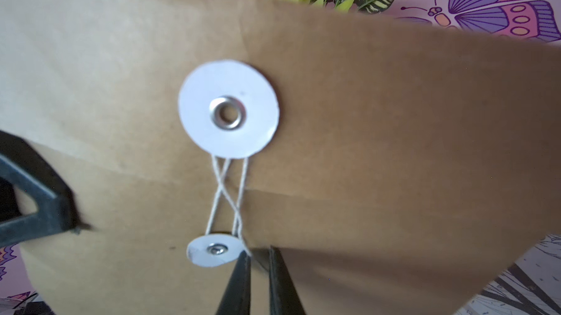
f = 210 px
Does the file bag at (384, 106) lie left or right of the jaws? Right.
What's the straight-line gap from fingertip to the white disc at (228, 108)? Approximately 72 mm.
